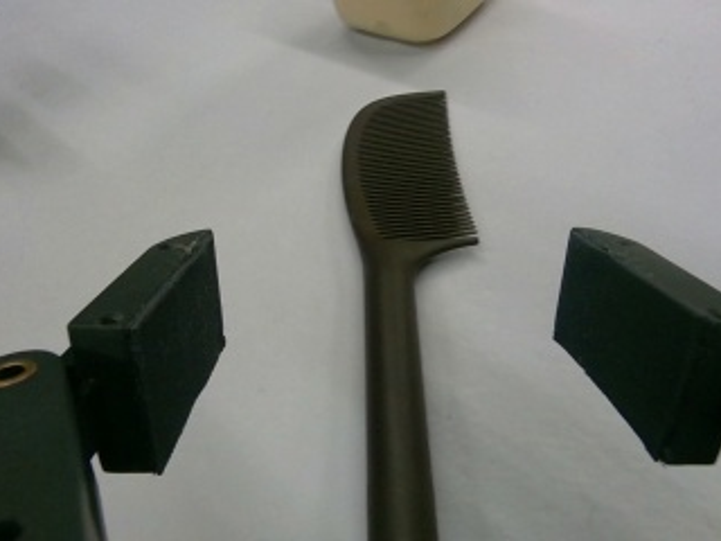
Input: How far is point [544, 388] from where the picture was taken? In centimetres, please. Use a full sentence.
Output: The estimated depth of point [544, 388] from the camera is 15.5 centimetres.
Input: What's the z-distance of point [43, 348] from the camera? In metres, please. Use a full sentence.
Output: Measured from the camera, point [43, 348] is 0.207 metres away.
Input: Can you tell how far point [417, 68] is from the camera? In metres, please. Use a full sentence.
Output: The distance from the camera to point [417, 68] is 0.268 metres.
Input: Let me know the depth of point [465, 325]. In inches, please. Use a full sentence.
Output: Point [465, 325] is at a depth of 6.8 inches.
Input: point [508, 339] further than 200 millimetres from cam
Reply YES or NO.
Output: NO
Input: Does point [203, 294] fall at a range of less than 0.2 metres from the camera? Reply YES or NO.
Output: YES
